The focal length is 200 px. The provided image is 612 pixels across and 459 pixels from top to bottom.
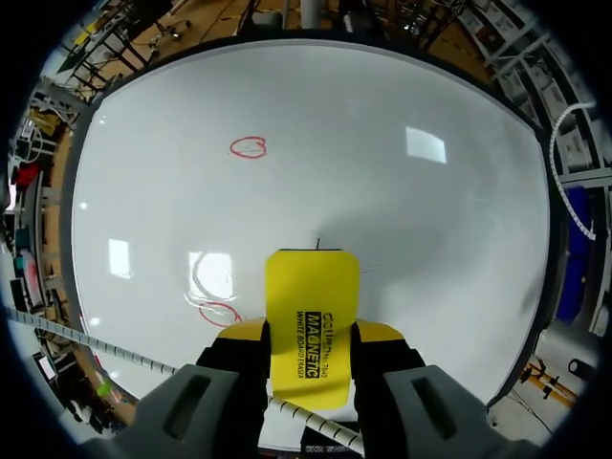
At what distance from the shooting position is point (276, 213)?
16.6 centimetres

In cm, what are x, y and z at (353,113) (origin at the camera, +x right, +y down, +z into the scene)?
(4.0, -11.3, 16.2)

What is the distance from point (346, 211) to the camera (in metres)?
0.165

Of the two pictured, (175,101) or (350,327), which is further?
(175,101)

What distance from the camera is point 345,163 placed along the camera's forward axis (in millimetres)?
164

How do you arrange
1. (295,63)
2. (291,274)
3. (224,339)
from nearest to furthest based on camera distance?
(224,339) → (291,274) → (295,63)

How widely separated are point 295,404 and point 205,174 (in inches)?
7.70

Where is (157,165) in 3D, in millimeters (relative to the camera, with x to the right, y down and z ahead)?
(-168, -74, 164)

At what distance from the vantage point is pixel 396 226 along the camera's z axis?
16.6 centimetres

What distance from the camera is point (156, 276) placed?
168 millimetres

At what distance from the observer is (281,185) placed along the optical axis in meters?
0.165

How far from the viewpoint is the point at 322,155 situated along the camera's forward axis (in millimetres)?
163

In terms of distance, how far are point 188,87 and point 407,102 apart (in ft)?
0.825

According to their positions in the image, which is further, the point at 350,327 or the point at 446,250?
the point at 446,250

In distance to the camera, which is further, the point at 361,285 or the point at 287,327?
the point at 361,285

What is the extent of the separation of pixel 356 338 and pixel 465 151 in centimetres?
22.0

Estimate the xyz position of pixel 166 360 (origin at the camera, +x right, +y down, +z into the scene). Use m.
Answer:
(-0.187, 0.164, 0.172)

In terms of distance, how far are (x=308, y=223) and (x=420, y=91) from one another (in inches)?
7.72

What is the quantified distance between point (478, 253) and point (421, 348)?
0.123 metres

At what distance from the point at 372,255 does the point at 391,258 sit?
1.8cm

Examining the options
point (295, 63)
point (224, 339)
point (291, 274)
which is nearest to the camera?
point (224, 339)

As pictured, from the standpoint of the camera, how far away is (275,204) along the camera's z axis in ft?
0.542

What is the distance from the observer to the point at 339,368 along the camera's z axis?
3.47 inches
